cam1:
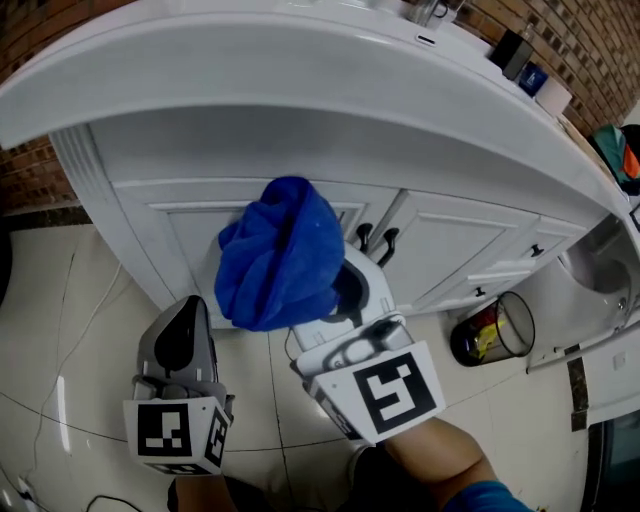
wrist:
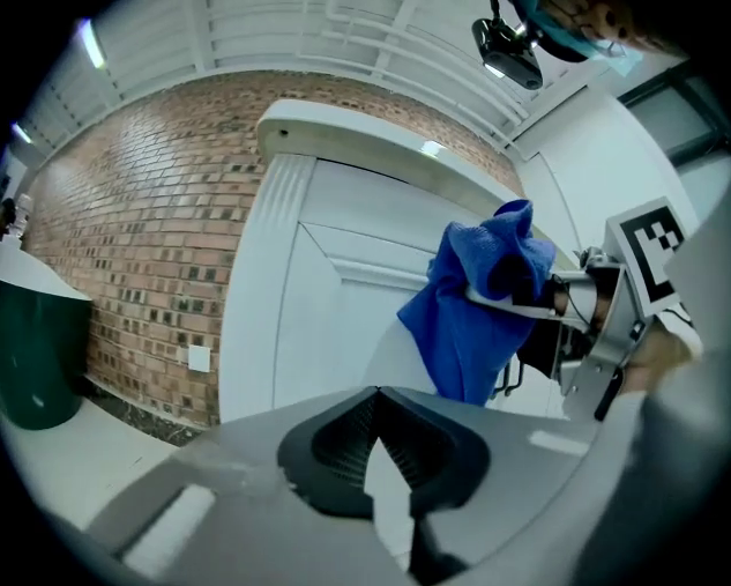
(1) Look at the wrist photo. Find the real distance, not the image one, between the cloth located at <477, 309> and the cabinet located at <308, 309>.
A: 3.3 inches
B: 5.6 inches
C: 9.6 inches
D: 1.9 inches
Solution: B
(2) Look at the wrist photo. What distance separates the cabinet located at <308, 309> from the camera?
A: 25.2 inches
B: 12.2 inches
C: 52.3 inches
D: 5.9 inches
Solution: D
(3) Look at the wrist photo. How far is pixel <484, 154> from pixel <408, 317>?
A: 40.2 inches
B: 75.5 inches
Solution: B
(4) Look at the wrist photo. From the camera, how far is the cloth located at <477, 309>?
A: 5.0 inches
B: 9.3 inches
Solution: A
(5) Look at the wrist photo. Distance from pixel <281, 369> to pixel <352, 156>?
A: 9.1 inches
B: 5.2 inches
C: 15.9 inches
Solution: A
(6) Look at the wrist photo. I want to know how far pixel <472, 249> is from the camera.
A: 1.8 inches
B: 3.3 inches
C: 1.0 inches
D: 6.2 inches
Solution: B
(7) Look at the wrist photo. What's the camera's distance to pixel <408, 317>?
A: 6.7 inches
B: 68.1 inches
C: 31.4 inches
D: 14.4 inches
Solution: A
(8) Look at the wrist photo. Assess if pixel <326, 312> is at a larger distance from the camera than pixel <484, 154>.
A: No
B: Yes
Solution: A
